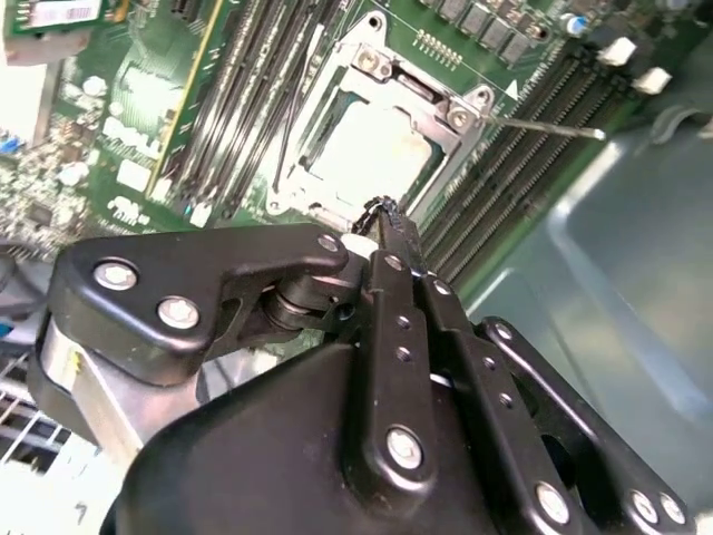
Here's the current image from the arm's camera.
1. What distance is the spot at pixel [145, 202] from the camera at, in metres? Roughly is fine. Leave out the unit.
0.22
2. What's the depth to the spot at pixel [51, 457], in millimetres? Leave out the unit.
230
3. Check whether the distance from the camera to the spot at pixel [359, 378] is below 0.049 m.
no
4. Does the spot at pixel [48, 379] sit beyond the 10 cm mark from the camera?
no
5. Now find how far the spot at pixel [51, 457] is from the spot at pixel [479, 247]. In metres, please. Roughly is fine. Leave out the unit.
0.25
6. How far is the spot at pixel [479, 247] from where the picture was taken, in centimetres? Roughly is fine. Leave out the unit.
23
